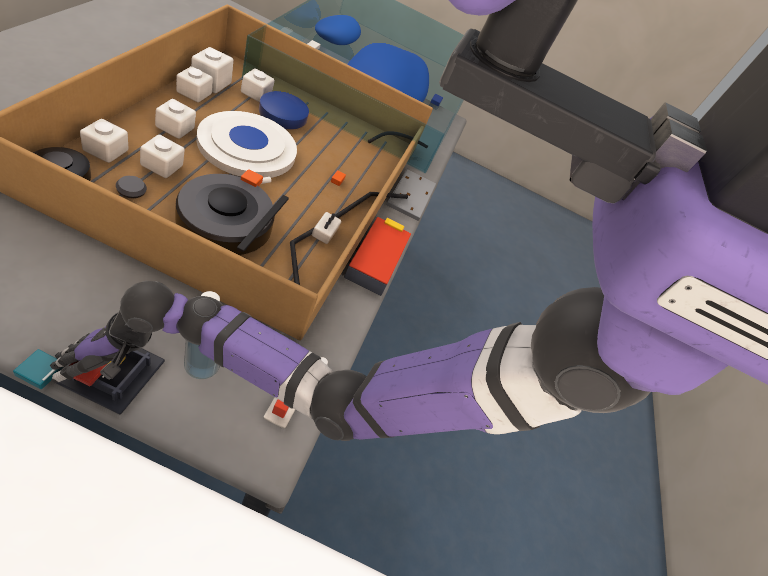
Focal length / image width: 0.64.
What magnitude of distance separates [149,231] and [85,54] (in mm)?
867

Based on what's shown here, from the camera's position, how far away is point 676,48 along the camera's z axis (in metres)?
2.530

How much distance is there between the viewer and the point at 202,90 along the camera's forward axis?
1505mm

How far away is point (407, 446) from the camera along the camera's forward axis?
6.033ft

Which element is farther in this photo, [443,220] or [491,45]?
[443,220]

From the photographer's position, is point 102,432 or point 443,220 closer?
point 102,432

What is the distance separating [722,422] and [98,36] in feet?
8.523

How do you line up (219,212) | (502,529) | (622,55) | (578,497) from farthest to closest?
(622,55)
(578,497)
(502,529)
(219,212)

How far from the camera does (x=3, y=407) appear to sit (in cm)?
50.5

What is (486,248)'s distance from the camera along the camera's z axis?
9.009ft

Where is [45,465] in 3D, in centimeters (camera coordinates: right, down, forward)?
(-32.8, 17.2, 48.5)

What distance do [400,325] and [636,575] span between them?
127.3 cm

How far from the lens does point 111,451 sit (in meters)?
0.511

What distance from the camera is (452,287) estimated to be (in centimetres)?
245.9

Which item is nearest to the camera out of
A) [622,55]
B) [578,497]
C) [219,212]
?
[219,212]

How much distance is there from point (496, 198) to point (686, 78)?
1.139m

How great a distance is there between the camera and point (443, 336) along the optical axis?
223.7 centimetres

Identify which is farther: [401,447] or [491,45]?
[401,447]

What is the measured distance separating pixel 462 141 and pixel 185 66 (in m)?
1.998

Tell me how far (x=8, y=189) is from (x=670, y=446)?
2465 mm

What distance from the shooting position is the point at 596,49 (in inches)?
104.07

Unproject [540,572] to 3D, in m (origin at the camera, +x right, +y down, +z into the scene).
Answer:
(0.532, 0.967, 1.703)

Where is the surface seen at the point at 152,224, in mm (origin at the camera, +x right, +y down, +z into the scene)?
(-465, -128, 1007)
